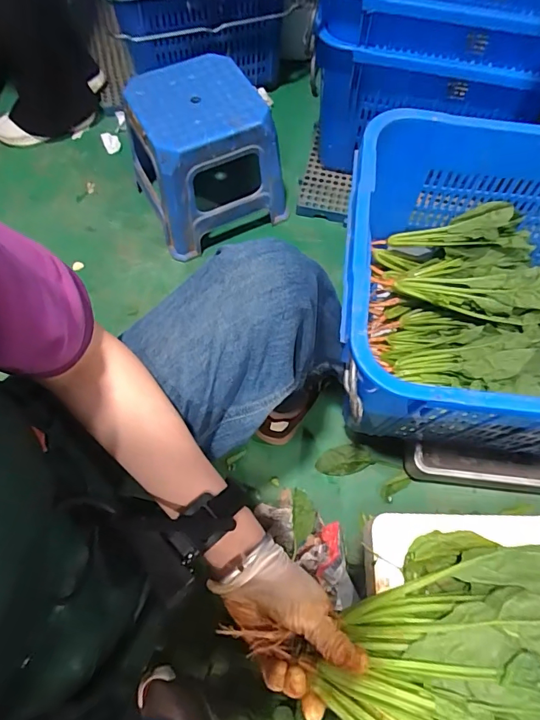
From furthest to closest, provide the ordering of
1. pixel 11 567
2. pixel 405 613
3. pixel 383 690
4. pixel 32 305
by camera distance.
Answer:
pixel 405 613
pixel 383 690
pixel 32 305
pixel 11 567

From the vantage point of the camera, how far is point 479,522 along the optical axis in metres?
0.415

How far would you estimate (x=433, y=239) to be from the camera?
74.2 centimetres

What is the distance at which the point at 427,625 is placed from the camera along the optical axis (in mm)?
352

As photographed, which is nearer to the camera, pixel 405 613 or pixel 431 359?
pixel 405 613

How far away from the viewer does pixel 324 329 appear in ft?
1.782

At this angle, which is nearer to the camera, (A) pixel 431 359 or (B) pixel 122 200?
(A) pixel 431 359

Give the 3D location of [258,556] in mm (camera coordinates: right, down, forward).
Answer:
(-9, 154, 344)

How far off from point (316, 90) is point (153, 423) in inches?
30.09

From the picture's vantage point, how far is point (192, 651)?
0.626 meters

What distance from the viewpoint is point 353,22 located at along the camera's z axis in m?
0.726

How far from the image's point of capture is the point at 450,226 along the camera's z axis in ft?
2.411

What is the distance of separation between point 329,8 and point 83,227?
2.167 ft

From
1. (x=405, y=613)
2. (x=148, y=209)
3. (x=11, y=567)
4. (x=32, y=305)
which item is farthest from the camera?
(x=148, y=209)

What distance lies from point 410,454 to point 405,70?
2.153 feet

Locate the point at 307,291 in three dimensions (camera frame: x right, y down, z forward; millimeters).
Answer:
(34, -61, 392)

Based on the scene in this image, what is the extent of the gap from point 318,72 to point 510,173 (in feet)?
1.331

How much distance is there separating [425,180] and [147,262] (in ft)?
1.934

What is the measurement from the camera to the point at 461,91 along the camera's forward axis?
29.99 inches

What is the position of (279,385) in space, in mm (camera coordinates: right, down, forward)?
(9, 25, 422)

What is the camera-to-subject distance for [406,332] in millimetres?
741

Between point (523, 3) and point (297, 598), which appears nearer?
point (297, 598)

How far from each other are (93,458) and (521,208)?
725mm
